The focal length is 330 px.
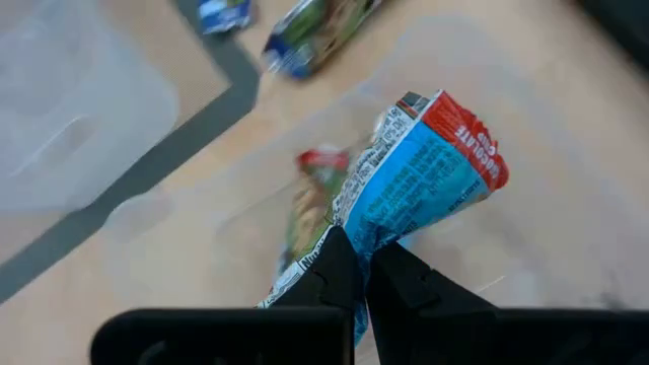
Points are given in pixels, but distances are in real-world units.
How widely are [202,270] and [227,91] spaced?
128mm

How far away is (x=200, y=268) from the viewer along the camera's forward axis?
0.22 meters

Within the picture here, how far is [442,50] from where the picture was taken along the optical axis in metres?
0.22

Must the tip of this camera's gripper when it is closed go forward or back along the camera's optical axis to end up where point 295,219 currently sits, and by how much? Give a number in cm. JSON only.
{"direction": "forward", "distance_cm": 10.5}

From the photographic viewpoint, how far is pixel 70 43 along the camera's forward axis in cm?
27.7

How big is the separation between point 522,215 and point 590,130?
6.5 cm

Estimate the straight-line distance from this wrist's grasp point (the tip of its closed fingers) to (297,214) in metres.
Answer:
0.11

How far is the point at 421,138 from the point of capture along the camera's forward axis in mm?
79

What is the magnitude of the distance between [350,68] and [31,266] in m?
0.28

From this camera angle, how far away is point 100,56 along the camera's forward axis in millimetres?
268

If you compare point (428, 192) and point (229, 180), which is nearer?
point (428, 192)

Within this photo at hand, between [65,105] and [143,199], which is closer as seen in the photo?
[143,199]

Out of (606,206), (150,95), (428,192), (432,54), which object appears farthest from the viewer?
(150,95)

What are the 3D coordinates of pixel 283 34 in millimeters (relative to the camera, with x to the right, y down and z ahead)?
(-27, -98, 213)

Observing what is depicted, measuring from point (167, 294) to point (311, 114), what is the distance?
157 millimetres

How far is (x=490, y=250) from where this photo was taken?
7.55 inches

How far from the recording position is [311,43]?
0.712ft

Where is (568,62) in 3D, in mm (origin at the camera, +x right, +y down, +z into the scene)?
(151, -77, 202)

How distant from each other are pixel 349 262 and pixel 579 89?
0.21 meters

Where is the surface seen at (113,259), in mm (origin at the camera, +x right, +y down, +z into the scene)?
(-152, 52, 233)

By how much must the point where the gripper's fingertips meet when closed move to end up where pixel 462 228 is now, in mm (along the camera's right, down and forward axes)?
(72, 7, 87)

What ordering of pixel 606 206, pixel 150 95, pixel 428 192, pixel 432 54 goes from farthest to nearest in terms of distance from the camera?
pixel 150 95
pixel 432 54
pixel 606 206
pixel 428 192

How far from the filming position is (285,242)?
8.41 inches

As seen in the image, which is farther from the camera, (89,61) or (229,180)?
(89,61)

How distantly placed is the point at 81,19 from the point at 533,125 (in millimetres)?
362

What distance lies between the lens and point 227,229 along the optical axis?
0.22 m

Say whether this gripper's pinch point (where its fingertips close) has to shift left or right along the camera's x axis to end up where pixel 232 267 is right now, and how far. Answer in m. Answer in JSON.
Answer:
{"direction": "left", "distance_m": 0.072}
